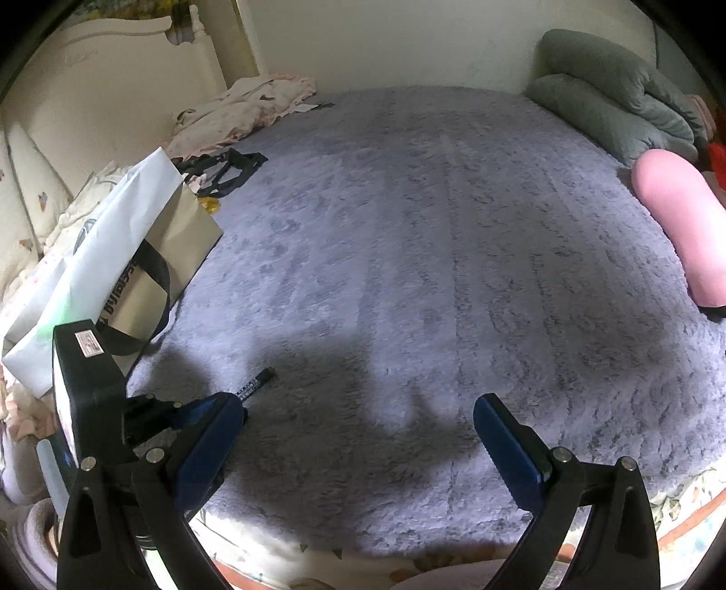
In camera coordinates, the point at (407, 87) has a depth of 33.0 inches.
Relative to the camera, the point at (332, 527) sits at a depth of 5.5 inches.
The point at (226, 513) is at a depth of 5.9 inches.
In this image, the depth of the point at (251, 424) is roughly 7.6 inches.
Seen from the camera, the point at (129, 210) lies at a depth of 7.6 inches.
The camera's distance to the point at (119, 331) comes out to 8.3 inches.
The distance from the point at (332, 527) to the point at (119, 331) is 10.6 inches.
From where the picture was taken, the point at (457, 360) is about 7.9 inches away.
